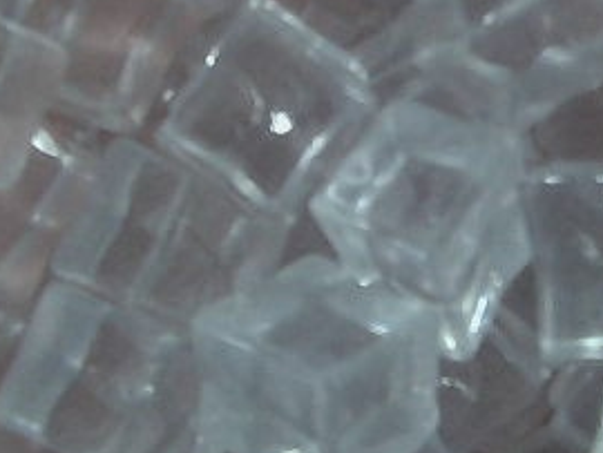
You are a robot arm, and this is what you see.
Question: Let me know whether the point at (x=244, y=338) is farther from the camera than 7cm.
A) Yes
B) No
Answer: A) Yes

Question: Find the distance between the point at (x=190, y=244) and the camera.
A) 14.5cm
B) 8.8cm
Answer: A) 14.5cm

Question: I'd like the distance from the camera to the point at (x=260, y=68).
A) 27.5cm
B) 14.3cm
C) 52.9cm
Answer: B) 14.3cm

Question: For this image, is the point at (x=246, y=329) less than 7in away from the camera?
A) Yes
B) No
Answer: A) Yes

